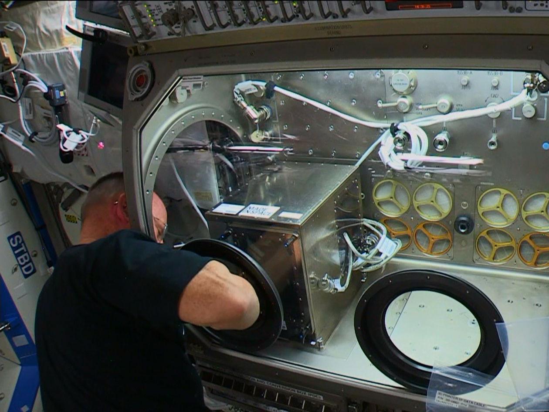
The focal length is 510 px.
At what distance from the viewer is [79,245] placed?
1.95m

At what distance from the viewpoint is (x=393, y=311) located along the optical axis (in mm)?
2346

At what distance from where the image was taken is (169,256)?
177 centimetres

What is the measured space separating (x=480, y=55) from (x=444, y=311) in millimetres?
1287

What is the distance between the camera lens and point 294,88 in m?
2.60

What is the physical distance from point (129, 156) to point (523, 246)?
183 cm

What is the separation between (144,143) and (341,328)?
127cm

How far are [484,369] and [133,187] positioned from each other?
61.5 inches

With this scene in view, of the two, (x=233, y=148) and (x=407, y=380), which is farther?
(x=233, y=148)

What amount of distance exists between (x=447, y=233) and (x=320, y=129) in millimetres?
819

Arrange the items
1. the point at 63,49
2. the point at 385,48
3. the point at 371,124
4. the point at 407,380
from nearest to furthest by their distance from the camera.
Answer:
the point at 385,48 < the point at 407,380 < the point at 371,124 < the point at 63,49

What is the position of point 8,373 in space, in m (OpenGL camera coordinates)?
(-1.95, -1.23, -3.72)

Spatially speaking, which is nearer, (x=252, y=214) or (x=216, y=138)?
(x=252, y=214)

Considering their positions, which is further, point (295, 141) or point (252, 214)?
point (295, 141)

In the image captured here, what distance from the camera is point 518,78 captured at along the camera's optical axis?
2.07 meters

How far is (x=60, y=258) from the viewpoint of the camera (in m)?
1.93

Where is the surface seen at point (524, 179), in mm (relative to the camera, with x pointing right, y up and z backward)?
(1098, 117, -2230)

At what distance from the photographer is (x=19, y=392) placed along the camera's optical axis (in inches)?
146

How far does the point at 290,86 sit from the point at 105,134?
3.73 ft

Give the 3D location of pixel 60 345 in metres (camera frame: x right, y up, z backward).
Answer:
(-0.83, -0.54, -1.98)

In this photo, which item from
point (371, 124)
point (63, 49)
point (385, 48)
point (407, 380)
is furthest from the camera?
point (63, 49)

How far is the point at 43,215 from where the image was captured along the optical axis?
3812 millimetres

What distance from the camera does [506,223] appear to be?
2348 mm
